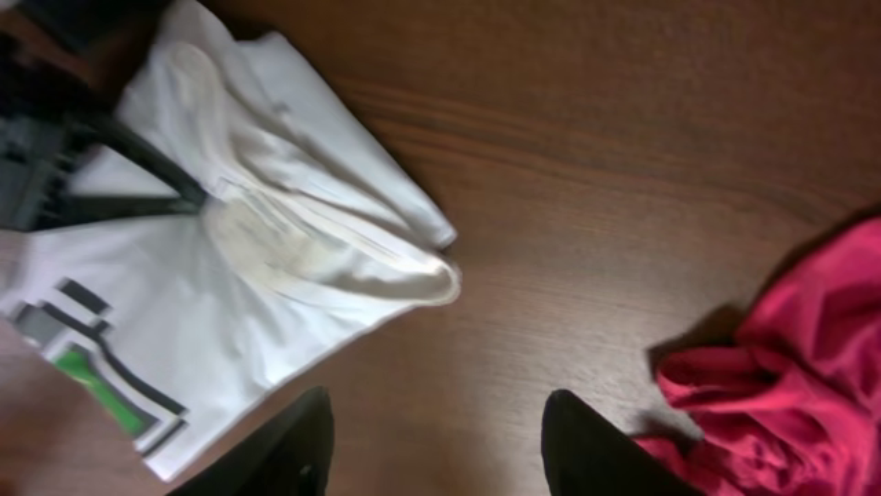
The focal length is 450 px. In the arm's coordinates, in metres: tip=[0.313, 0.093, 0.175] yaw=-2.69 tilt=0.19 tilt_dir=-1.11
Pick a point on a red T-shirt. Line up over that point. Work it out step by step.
Red T-shirt: pixel (785, 365)
Where the gripper would land: (438, 234)
Gap right in the image ≈ 0.204 m
Gap up in the image ≈ -0.074 m
Image right, in the arm's axes = (cos(yaw), sin(yaw)) = (cos(-2.69), sin(-2.69)) = (-0.900, -0.436)
Image up, in the arm's axes = (-sin(yaw), cos(yaw)) = (0.436, -0.900)
Move = gap right × image right + gap up × image up = 0.204 × (-0.900, -0.436) + (-0.074) × (0.436, -0.900) = (-0.216, -0.022) m
Goal = tip + move = (0.313, 0.093) + (-0.216, -0.022) = (0.097, 0.071) m
Length of the move = √((-0.216)² + (-0.022)²) = 0.217 m
Lined up already (within 0.02 m)? 0.217 ≥ 0.02, so no
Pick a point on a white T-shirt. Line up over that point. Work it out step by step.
White T-shirt: pixel (276, 303)
Where the gripper would land: (438, 234)
Gap right in the image ≈ -0.100 m
Gap up in the image ≈ -0.043 m
Image right, in the arm's axes = (cos(yaw), sin(yaw)) = (cos(-2.69), sin(-2.69)) = (-0.900, -0.436)
Image up, in the arm's axes = (-sin(yaw), cos(yaw)) = (0.436, -0.900)
Move = gap right × image right + gap up × image up = -0.100 × (-0.900, -0.436) + (-0.043) × (0.436, -0.900) = (0.071, 0.082) m
Goal = tip + move = (0.313, 0.093) + (0.071, 0.082) = (0.384, 0.175) m
Length of the move = √(0.071² + 0.082²) = 0.108 m
Lined up already (within 0.02 m)? 0.108 ≥ 0.02, so no
